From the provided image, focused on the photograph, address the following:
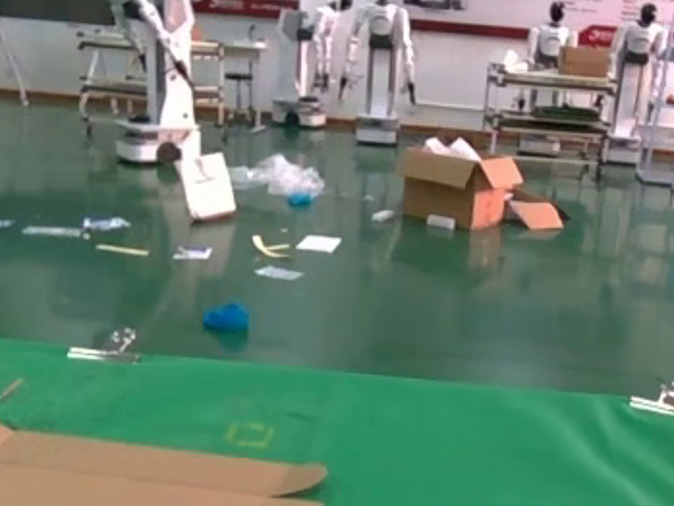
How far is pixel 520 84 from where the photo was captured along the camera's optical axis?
617.7 centimetres

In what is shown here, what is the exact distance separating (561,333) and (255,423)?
8.001ft

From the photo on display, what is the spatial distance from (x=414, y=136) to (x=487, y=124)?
705 mm

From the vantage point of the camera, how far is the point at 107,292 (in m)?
3.128

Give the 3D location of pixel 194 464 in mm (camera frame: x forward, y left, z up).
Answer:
(631, 116, -174)

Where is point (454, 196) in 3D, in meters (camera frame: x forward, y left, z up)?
(4.412, -0.693, 0.330)

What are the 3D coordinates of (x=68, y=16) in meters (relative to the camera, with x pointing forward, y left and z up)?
(7.302, 2.374, 2.108)

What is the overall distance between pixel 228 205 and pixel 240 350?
1723 millimetres

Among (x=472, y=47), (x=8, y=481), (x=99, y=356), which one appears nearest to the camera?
(x=8, y=481)

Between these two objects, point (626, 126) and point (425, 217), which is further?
point (626, 126)

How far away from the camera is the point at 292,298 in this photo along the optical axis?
3179 mm

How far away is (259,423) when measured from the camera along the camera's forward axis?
700mm

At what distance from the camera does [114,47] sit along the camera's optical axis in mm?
6875

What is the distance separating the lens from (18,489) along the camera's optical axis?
571 millimetres

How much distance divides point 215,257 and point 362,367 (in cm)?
130.6

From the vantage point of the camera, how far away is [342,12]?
6.865 meters

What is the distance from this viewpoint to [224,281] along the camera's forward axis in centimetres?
333.9

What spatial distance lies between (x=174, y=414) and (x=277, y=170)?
4.418 metres

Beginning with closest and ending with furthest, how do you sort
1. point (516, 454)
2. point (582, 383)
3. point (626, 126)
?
point (516, 454) < point (582, 383) < point (626, 126)

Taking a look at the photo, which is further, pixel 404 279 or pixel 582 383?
pixel 404 279

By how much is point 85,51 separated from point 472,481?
737.6cm

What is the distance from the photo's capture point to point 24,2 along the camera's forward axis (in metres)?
7.354
